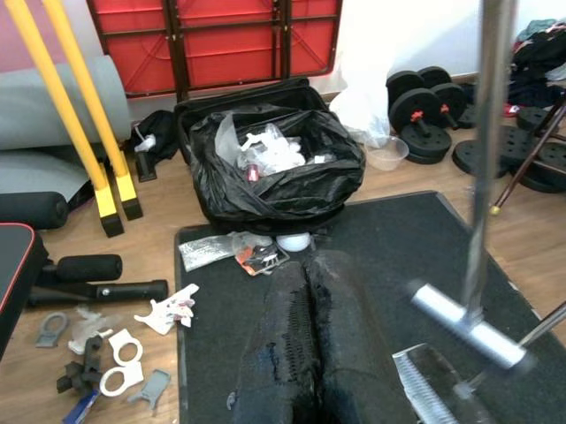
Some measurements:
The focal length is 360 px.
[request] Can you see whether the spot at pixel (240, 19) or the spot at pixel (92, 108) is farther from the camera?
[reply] spot at pixel (240, 19)
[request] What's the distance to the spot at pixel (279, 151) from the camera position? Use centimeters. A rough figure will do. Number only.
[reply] 102
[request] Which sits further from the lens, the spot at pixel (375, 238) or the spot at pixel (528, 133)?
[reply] spot at pixel (528, 133)
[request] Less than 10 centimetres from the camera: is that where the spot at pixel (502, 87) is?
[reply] Nope
